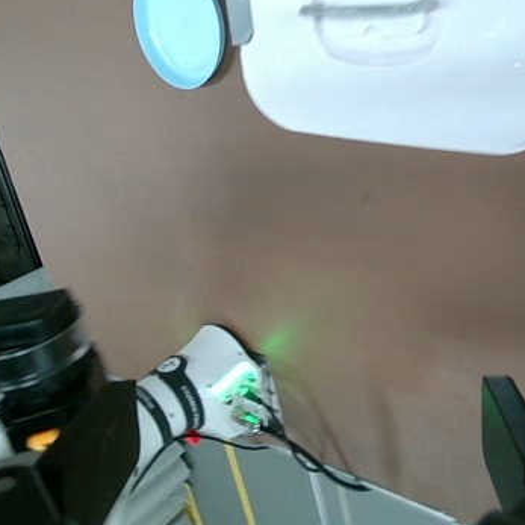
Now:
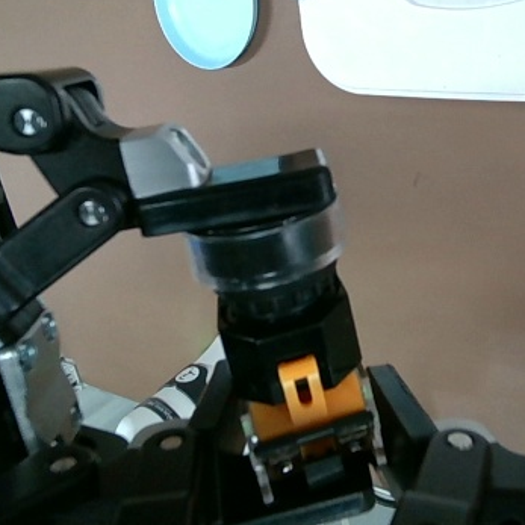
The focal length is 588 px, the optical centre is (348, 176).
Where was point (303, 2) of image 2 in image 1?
[243, 47]
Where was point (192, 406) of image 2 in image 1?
[170, 393]
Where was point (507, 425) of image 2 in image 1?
[450, 423]
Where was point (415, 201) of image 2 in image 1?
[365, 217]
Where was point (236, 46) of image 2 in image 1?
[207, 68]
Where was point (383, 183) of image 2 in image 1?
[337, 199]
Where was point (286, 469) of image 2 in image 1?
moved
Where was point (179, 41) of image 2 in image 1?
[158, 61]
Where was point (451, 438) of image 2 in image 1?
on the gripper
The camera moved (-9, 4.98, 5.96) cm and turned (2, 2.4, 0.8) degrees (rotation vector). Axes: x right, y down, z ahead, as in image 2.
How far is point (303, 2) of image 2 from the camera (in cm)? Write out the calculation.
Same point in image 1: (243, 47)
Lens distortion: small
Without the rotation = (243, 47) rotated by (-2, -2.4, -0.8) degrees = (217, 69)
Shift in x = 217 - 303 = -86 px
Pixels from centre = 217 - 348 = -131 px
Depth = (focal length · move right - pixels from centre · move ahead) / shift = (588 · (-9) - (-131) · 5.96) / (-86) = (-5292 - (-780.76)) / (-86) = -4511.24 / (-86) = 52.5 cm
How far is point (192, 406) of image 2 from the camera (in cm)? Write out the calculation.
Same point in image 1: (170, 393)
Lens distortion: small
Without the rotation = (170, 393) rotated by (-2, -2.4, -0.8) degrees = (143, 423)
Shift in x = 143 - 192 = -49 px
Pixels from centre = 143 - 348 = -205 px
Depth = (focal length · move right - pixels from centre · move ahead) / shift = (588 · (-9) - (-205) · 5.96) / (-49) = (-5292 - (-1221.8)) / (-49) = -4070.2 / (-49) = 83.1 cm
